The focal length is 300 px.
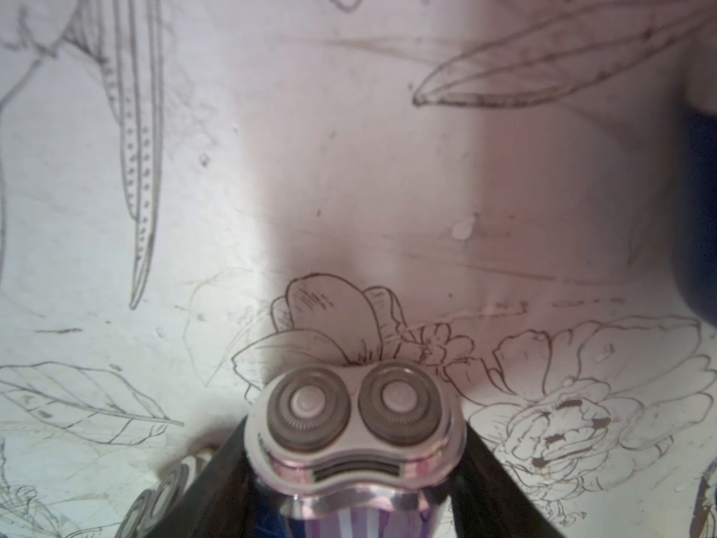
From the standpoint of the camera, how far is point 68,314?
0.275 ft

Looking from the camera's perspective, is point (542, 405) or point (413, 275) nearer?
point (413, 275)

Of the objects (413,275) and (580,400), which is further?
(580,400)

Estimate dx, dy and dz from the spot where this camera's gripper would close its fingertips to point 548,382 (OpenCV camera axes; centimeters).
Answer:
(6.5, -1.3, 0.7)

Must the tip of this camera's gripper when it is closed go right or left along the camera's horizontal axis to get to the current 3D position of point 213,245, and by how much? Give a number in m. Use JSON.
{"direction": "left", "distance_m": 0.035}

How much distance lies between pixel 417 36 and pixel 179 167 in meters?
0.055

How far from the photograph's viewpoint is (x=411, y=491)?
73 millimetres

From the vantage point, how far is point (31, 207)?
0.069 m

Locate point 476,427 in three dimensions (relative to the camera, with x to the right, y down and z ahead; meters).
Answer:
(0.044, 0.056, 0.115)

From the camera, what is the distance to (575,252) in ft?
0.258

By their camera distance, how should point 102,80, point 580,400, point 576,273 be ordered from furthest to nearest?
point 580,400, point 576,273, point 102,80

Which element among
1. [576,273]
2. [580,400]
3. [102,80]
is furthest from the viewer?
[580,400]

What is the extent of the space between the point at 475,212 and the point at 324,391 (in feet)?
0.189

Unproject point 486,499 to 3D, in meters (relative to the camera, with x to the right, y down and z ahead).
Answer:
(0.029, 0.048, 0.069)

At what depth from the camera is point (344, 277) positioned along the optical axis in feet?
0.263

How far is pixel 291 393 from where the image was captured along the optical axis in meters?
0.081

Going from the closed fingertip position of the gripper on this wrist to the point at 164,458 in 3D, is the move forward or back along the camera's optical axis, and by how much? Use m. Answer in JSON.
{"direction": "forward", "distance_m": 0.024}

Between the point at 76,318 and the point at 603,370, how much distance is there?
0.535 feet

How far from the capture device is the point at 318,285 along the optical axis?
8.1 cm

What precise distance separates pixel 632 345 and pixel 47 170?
163 millimetres

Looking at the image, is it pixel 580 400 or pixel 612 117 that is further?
pixel 580 400

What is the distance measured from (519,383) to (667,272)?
0.051 m

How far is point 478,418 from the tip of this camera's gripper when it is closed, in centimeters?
4.8

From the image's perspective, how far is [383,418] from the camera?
77mm

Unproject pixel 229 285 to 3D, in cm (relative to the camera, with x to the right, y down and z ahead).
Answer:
(-3.5, 0.4, 8.1)

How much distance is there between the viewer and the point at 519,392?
10.6 centimetres

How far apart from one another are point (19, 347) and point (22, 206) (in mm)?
48
